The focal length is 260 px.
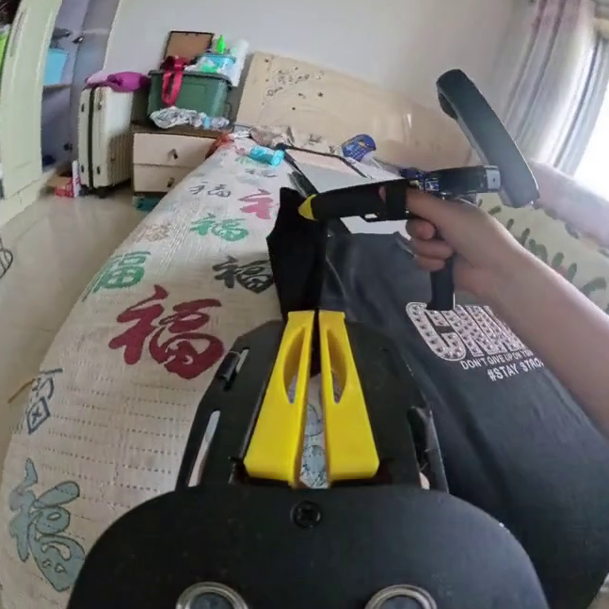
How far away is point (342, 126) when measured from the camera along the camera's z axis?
7.732ft

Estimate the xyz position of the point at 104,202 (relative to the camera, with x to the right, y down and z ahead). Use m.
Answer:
(-1.948, -0.974, 2.017)

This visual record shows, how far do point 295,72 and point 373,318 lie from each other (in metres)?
2.76

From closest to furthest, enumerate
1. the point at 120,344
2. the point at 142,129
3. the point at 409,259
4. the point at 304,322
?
the point at 304,322 → the point at 120,344 → the point at 409,259 → the point at 142,129

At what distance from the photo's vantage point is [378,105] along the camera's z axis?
2272 mm

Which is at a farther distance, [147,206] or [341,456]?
[147,206]

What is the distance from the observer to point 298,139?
2010 millimetres

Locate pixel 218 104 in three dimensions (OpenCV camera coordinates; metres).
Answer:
(-0.768, -1.739, 1.855)

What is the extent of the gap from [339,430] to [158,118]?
2.44 m

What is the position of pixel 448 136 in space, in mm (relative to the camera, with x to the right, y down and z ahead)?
(1731, -2056, 2520)

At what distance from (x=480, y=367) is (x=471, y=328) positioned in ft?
0.44

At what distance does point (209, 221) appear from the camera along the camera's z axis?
0.62m

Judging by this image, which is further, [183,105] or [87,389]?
[183,105]

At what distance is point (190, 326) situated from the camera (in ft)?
1.14

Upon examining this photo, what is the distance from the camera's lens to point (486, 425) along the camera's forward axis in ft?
0.89

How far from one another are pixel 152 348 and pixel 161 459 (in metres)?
0.14

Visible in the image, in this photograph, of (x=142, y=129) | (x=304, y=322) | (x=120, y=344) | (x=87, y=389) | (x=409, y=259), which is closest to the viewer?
(x=304, y=322)

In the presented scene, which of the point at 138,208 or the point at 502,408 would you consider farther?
the point at 138,208

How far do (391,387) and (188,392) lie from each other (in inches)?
10.15

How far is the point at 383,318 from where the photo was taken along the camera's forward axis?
446 mm

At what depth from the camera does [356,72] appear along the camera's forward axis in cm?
203.7

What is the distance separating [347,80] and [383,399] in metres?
3.08

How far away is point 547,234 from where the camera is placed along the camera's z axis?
3.786 ft
